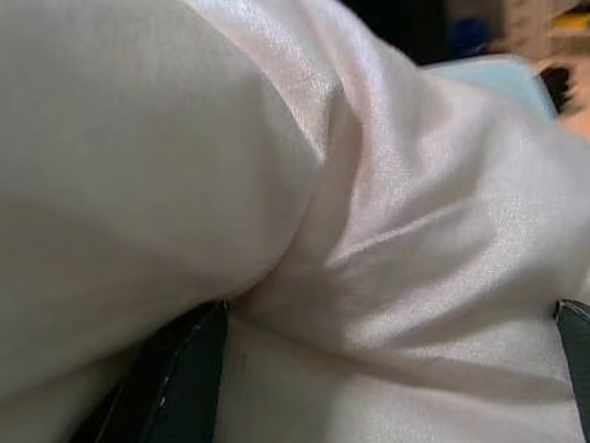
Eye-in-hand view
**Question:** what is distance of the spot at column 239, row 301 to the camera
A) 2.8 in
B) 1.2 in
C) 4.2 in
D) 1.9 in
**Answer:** C) 4.2 in

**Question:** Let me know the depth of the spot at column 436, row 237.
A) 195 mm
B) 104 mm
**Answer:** B) 104 mm

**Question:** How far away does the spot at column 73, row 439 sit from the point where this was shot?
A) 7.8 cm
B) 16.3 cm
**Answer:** A) 7.8 cm

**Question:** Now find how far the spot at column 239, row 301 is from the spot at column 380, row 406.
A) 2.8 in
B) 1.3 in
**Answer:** B) 1.3 in

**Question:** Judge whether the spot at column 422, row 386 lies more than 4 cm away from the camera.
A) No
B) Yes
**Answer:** B) Yes

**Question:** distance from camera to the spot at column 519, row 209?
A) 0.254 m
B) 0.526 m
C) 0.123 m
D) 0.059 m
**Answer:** C) 0.123 m

